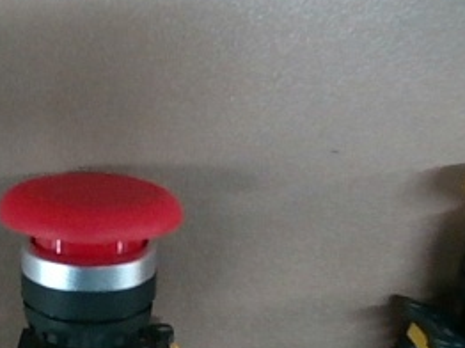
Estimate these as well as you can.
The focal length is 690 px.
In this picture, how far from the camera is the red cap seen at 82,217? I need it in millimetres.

140

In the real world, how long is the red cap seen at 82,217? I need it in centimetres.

3.8

